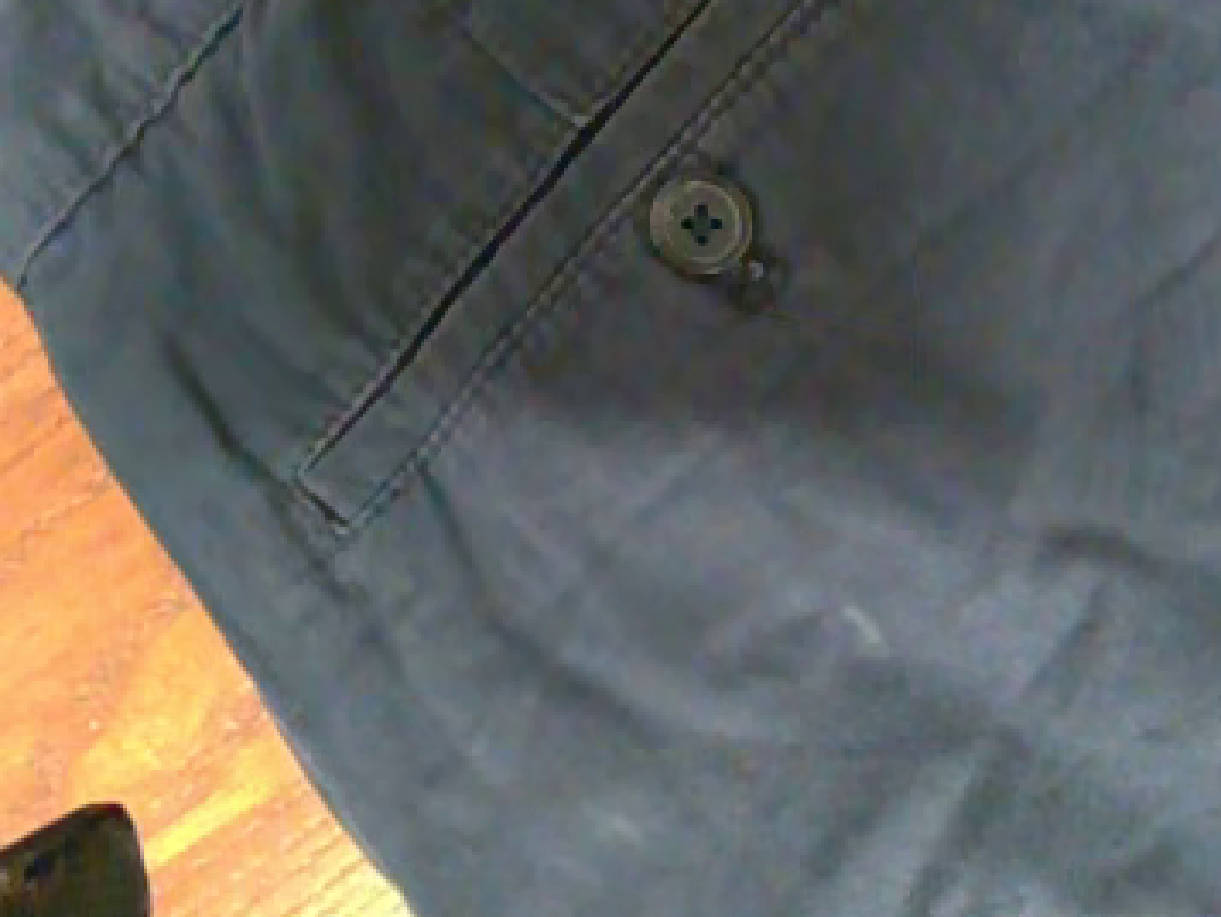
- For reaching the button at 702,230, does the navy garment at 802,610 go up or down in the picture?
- up
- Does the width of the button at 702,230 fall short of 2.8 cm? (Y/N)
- Y
